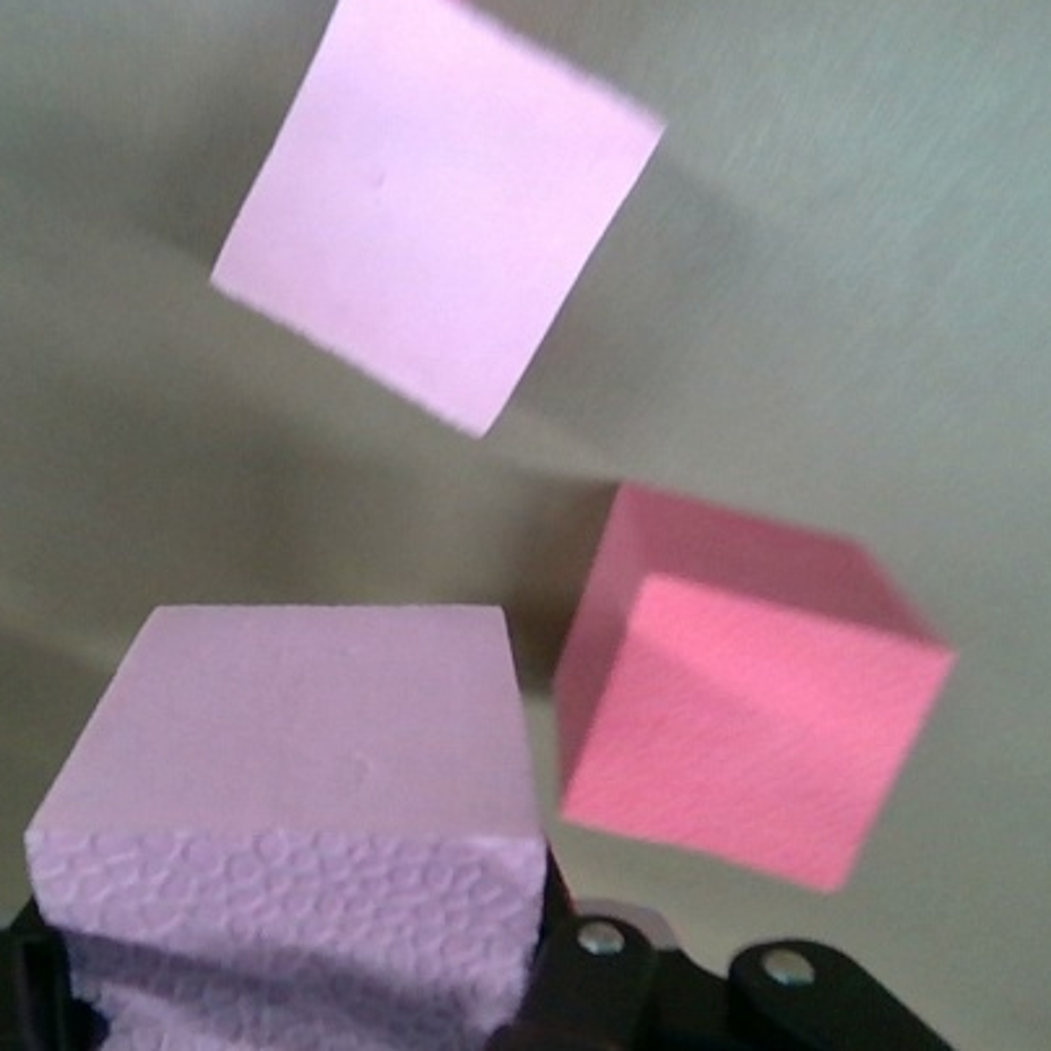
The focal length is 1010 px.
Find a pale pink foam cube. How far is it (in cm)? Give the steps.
Position in the image: (287, 838)
Edge pixels: (27, 849), (545, 849)
Size in the image = 545 - 27 = 518 px
True size ≈ 5.8 cm
Depth = focal length × true size / size in the image = 1010 × 5.8 / 518 = 11.3 cm
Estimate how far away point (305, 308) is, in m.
0.184
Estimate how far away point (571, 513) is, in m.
0.251
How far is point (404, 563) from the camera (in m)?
0.260
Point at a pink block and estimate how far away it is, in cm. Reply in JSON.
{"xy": [750, 677], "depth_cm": 19.6}
